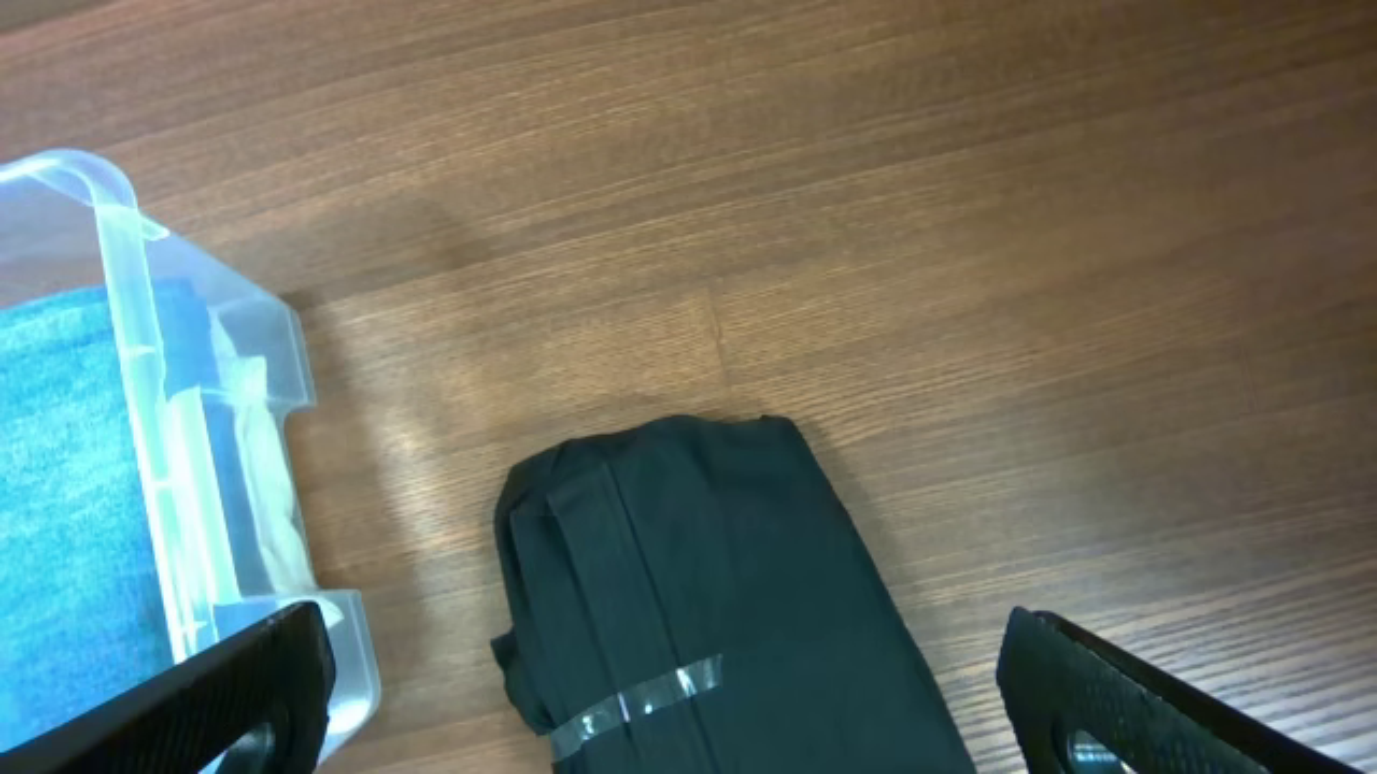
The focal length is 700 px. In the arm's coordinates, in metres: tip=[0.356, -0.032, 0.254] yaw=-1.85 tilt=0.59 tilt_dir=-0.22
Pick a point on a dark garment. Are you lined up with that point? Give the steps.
Dark garment: at (680, 549)
Going straight down, the gripper lands at: (701, 540)
Gap right in the picture: about -0.009 m
Gap up in the picture: about -0.004 m
Picture right, in the arm's axes = (cos(yaw), sin(yaw)) = (cos(-1.85), sin(-1.85)) = (-0.276, -0.961)
Picture up, in the arm's axes = (-sin(yaw), cos(yaw)) = (0.961, -0.276)
Move = gap right * picture right + gap up * picture up = -0.009 * (-0.276, -0.961) + (-0.004) * (0.961, -0.276) = (-0.001, 0.010) m
Goal = tip + move = (0.356, -0.032) + (-0.001, 0.010) = (0.355, -0.022) m
Distance to move = sqrt((-0.001)^2 + 0.010^2) = 0.010 m
Lined up (within 0.02 m)? 0.010 < 0.02, so yes
